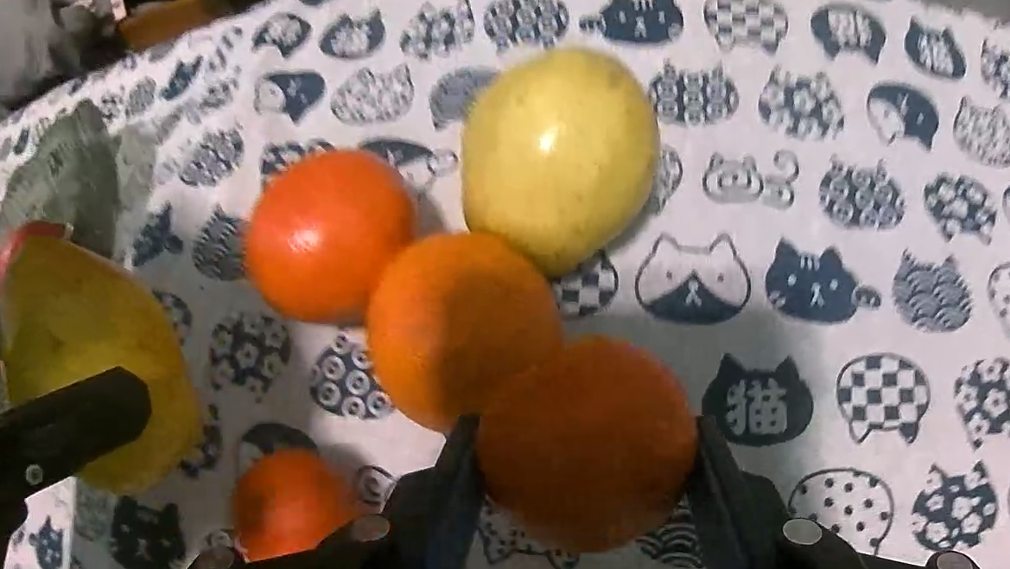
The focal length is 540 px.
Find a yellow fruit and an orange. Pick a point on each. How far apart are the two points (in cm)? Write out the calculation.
Yellow fruit: pixel (562, 137), depth ~ 15.4 cm
Orange: pixel (460, 312), depth ~ 14.1 cm
Difference across the image ~ 5.8 cm
Depth difference = 15.4 - 14.1 = 1.3 cm
Distance = sqrt(difference across the image**2 + depth difference**2) = sqrt(5.8**2 + 1.3**2) = 5.9 cm
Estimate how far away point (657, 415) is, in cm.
9.5
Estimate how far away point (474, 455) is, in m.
0.103
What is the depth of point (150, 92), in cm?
26.5
